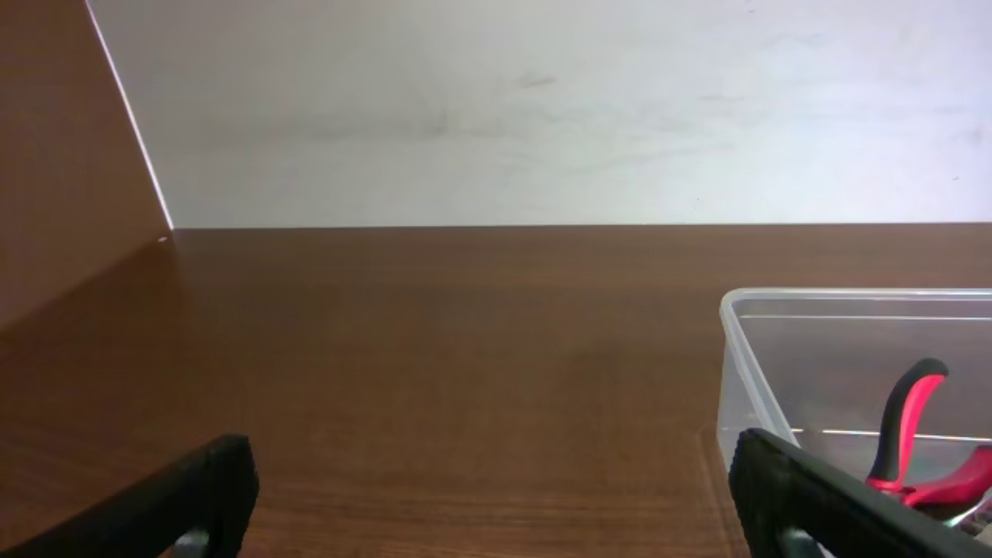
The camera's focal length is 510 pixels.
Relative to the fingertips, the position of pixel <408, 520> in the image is lower.
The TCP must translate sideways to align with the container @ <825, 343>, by 19.0 centimetres right.
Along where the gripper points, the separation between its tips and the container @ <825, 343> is 17.4 centimetres.
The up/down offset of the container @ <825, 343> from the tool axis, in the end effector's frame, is 8.8 centimetres down.
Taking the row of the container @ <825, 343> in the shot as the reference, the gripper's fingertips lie below it.
